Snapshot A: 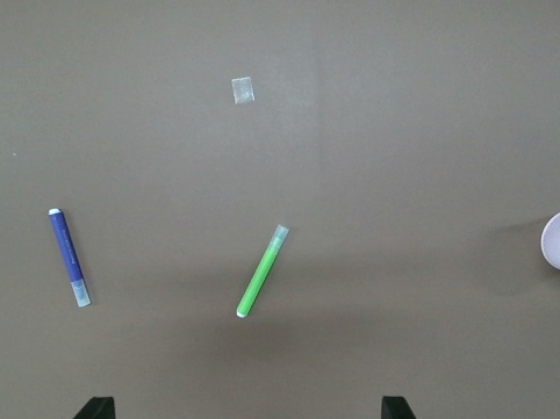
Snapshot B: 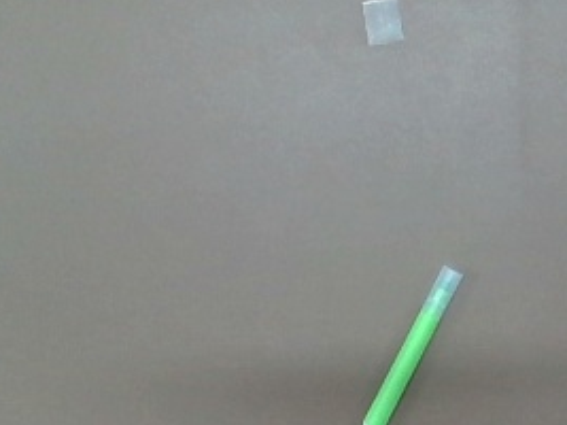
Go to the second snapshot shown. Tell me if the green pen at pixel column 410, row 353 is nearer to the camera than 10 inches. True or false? False.
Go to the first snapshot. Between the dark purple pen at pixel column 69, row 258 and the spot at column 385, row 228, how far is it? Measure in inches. Roughly 16.2 inches.
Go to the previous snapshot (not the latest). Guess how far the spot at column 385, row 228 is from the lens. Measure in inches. Roughly 22.6 inches.
